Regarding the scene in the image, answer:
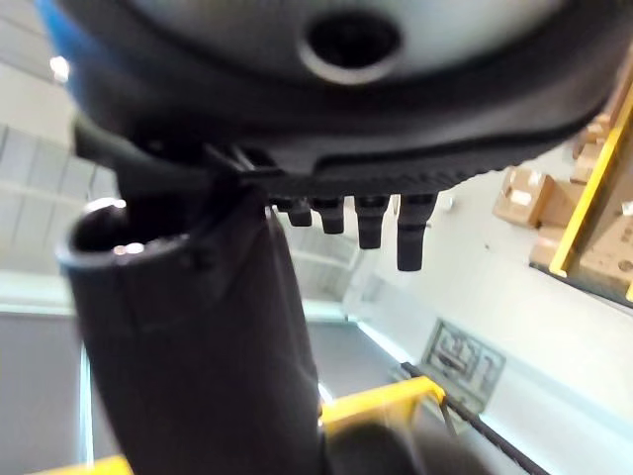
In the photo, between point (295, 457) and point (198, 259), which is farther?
point (295, 457)

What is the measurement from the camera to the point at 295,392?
2.76 inches

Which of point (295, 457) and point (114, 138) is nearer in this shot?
point (114, 138)

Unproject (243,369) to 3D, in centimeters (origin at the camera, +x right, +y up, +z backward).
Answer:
(-1.6, -2.6, -6.2)

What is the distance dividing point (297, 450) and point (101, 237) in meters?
0.068

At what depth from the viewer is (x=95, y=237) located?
2.38 inches

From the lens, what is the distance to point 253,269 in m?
0.060

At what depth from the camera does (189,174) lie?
0.056 meters

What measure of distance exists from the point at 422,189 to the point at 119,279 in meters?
0.064

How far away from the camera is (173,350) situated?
5.7cm

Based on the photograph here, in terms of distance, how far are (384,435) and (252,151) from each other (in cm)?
11.0

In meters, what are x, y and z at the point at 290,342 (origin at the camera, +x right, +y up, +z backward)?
(-0.007, -0.023, -0.068)

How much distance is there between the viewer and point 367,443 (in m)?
0.104

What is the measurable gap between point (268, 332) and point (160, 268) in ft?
0.082

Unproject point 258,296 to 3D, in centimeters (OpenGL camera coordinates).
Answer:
(-1.3, -1.1, -6.1)

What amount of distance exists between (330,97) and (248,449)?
0.075m

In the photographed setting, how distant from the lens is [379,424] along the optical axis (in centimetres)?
11.6

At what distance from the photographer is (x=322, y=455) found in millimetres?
91

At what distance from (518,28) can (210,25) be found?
43mm

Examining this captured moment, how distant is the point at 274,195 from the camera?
0.071 meters
